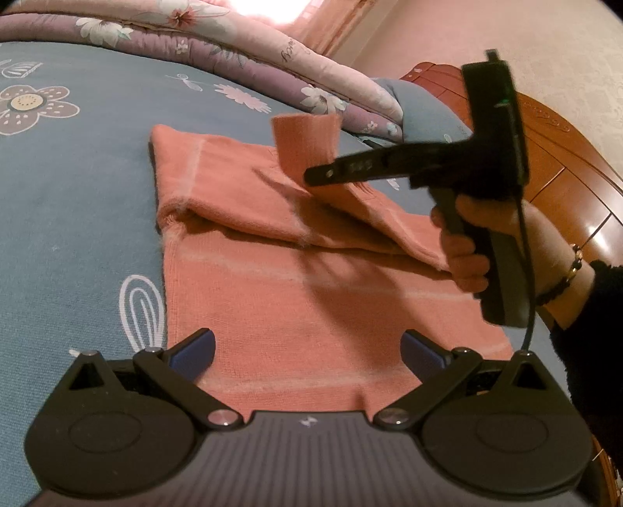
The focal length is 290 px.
(1) How far is the salmon knit sweater at pixel (296, 312) to the spot at (225, 57)?
(A) 0.77 m
(B) 0.36 m
Solution: (A) 0.77 m
(2) Which is at a greater distance from the camera, the spot at (225, 57) or the salmon knit sweater at pixel (296, 312)?
(A) the salmon knit sweater at pixel (296, 312)
(B) the spot at (225, 57)
Solution: (B) the spot at (225, 57)
(3) How far off is the spot at (149, 174) from the spot at (203, 45)?
(A) 0.35 m
(B) 0.65 m
(C) 2.26 m
(D) 1.21 m
Solution: (B) 0.65 m
(4) Can you tell how far the spot at (149, 174) is from the camera?
(A) 0.35 m
(B) 0.22 m
Solution: (B) 0.22 m
(5) Depth-wise, which is further back, the spot at (208, 297) or the spot at (206, 381)?
(A) the spot at (208, 297)
(B) the spot at (206, 381)
Solution: (A) the spot at (208, 297)
(6) The spot at (203, 45) or the spot at (384, 323), which one's closer?
(A) the spot at (384, 323)
(B) the spot at (203, 45)
Solution: (A) the spot at (384, 323)
(7) Work out how far the spot at (384, 323) is from the spot at (206, 381).
(A) 0.17 m
(B) 0.61 m
(C) 0.32 m
Solution: (A) 0.17 m
(8) How far is the spot at (199, 254) from me, looking through this camera?
(A) 0.09 m
(B) 0.19 m
Solution: (B) 0.19 m
